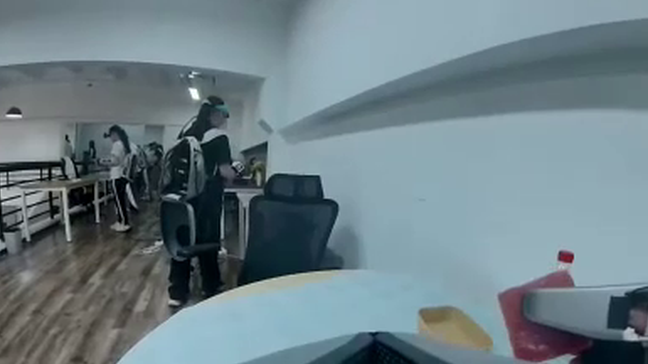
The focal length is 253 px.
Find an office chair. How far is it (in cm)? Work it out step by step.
Position in the image: (286, 228)
Edges: (248, 241), (327, 245)
Apparent span = √((327 - 248)² + (245 - 241)²) = 79 px
Physical span ≈ 45.9 cm
Depth = focal length · physical span / apparent span = 253 · 45.9 / 79 = 147.0 cm
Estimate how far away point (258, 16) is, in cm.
255.5
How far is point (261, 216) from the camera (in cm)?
142.5
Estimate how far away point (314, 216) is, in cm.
145.8
